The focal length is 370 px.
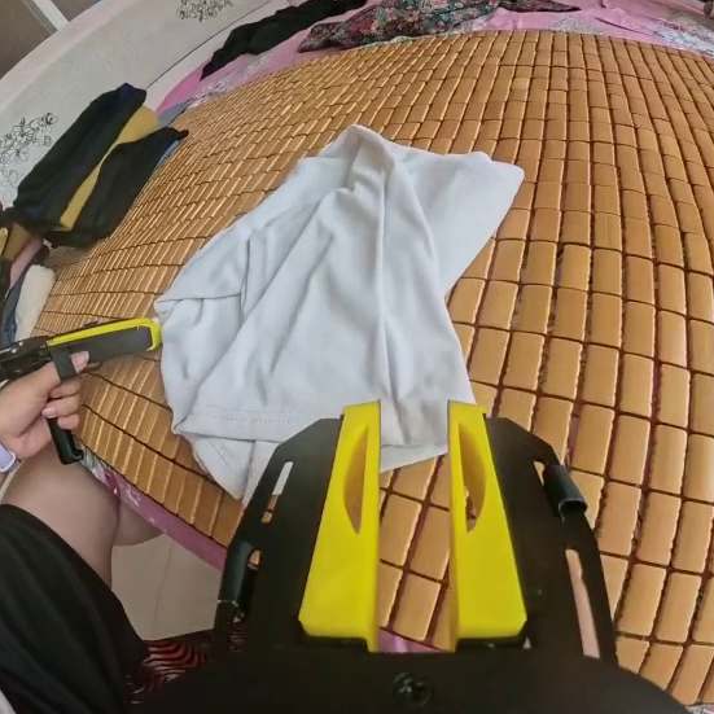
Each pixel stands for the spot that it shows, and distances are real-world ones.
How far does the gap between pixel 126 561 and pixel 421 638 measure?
1297 millimetres

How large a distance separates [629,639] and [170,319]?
46.4cm

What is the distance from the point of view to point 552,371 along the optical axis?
0.682ft

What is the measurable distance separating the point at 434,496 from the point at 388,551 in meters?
0.04

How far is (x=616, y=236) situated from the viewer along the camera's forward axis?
23.0 cm

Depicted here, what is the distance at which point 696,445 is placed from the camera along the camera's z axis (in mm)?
151

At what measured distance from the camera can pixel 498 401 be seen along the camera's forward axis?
21.5 centimetres

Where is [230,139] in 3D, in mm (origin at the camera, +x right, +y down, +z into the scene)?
(-240, -398, 596)

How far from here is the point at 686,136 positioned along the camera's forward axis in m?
0.25

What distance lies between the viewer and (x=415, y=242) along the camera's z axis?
27.3 centimetres

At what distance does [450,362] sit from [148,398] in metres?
0.31

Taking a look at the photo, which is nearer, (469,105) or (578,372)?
(578,372)

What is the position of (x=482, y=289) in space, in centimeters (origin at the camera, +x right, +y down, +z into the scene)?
(9.0, -5.1, 25.5)

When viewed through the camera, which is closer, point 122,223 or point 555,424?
point 555,424

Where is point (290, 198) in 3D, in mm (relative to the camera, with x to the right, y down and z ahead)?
(-74, -170, 378)

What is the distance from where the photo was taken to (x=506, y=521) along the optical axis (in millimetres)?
68

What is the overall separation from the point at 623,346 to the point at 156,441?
396 millimetres

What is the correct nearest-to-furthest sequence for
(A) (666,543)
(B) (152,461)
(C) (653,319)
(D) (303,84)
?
1. (A) (666,543)
2. (C) (653,319)
3. (B) (152,461)
4. (D) (303,84)

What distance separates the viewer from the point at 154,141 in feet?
2.25

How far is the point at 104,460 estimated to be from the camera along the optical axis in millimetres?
353

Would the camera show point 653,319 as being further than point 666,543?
Yes

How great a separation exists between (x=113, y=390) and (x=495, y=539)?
45.6cm

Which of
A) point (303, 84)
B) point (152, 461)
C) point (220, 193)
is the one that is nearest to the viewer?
point (152, 461)
